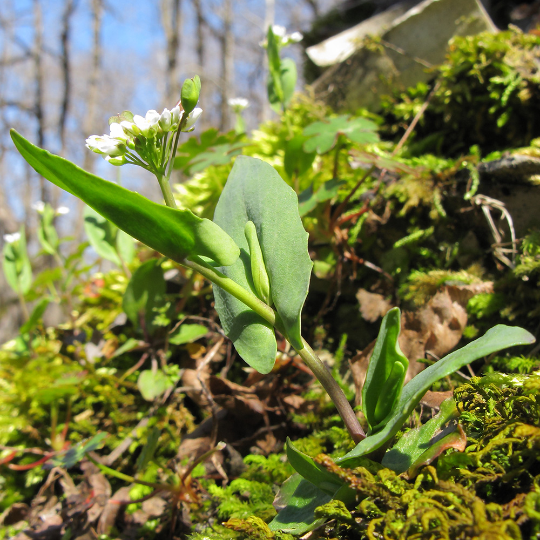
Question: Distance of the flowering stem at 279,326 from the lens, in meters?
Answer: 0.084 m.

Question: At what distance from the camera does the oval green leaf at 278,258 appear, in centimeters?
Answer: 8.5 cm.

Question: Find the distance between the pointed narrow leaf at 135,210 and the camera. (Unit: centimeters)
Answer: 7.6 cm.

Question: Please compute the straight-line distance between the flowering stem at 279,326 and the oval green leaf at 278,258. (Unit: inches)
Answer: 0.5 in.

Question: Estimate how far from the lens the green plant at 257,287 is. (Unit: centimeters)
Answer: 8.7 cm.

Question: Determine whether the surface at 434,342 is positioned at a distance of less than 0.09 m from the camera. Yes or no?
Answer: No.

